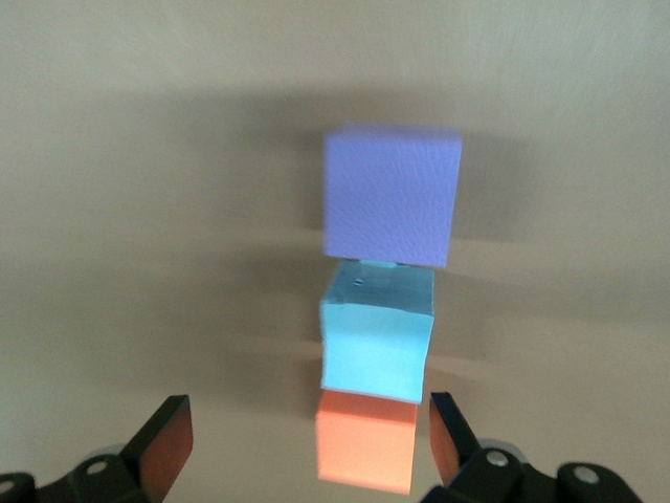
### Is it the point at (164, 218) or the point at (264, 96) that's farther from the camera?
point at (164, 218)

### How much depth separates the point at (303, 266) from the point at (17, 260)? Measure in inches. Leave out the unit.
2.3

